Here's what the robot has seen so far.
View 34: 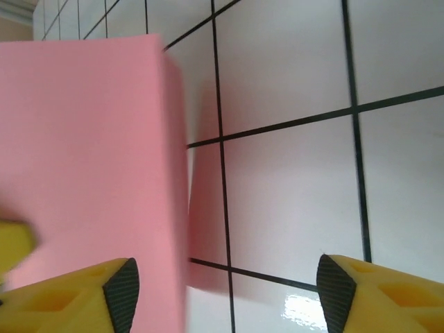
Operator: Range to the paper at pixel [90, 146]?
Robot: About 145 millimetres.
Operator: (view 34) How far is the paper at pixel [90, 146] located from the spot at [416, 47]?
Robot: About 167 millimetres.
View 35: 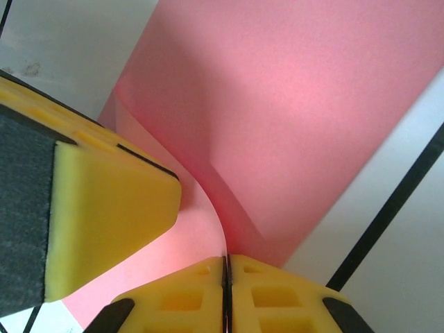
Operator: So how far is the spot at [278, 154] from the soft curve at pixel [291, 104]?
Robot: About 16 millimetres.
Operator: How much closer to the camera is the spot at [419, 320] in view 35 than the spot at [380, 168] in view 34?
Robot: 63 millimetres.
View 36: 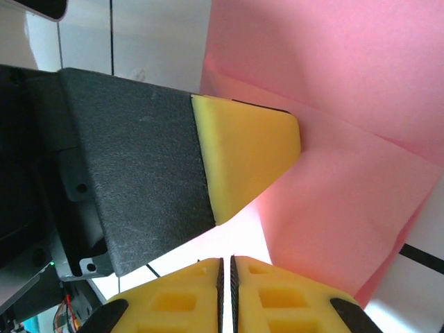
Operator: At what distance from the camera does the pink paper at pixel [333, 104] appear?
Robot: About 86 millimetres.
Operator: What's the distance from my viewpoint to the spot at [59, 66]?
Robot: About 248 millimetres.
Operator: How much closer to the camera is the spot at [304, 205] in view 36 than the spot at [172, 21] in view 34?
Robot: 157 millimetres.
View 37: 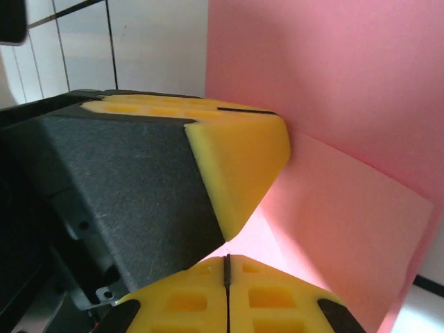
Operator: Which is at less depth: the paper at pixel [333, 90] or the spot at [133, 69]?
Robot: The paper at pixel [333, 90].
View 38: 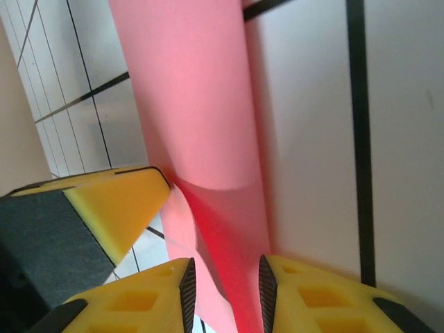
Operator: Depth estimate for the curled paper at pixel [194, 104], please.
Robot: About 101 millimetres.
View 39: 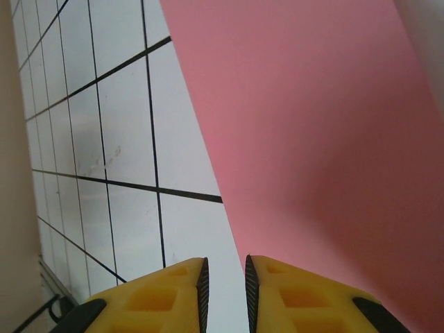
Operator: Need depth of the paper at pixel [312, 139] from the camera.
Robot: About 111 millimetres.
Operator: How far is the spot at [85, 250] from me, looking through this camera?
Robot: About 360 millimetres.
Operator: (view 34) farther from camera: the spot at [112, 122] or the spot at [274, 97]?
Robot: The spot at [274, 97].
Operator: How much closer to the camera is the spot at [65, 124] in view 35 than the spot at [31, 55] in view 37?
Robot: 247 millimetres.
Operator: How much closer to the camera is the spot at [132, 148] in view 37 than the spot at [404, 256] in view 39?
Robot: 26 millimetres.
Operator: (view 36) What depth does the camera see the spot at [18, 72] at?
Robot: About 74 millimetres.
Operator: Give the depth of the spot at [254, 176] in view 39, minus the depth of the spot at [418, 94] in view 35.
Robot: 62 millimetres.
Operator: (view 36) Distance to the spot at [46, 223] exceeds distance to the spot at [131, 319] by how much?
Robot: About 24 millimetres.
